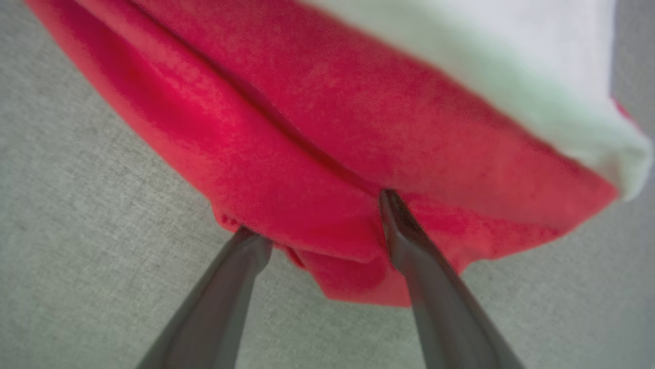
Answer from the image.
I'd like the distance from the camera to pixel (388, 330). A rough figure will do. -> It's about 13 centimeters away.
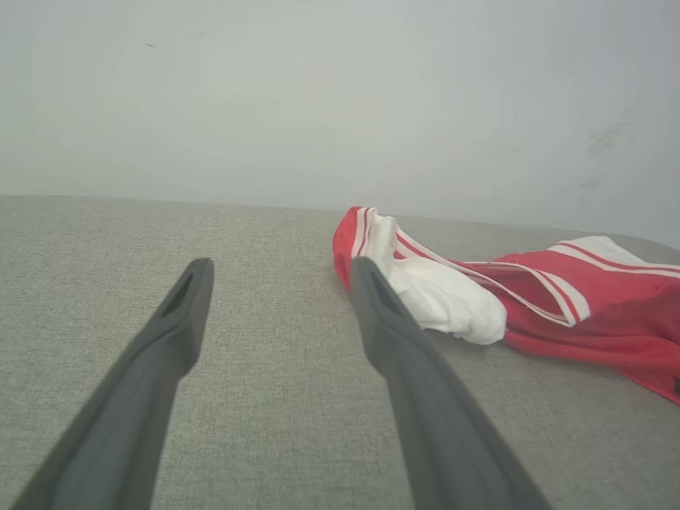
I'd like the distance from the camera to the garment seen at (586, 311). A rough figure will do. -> It's about 24 centimeters away.
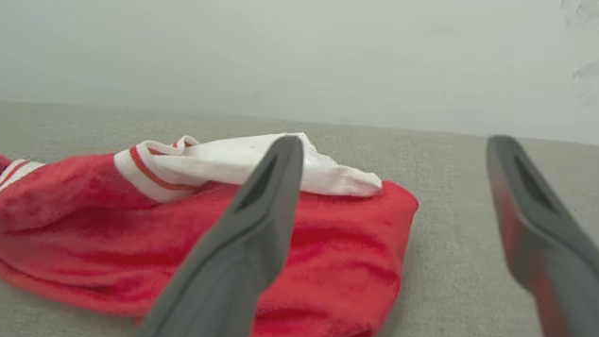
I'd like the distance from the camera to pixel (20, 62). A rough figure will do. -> It's about 73 centimeters away.
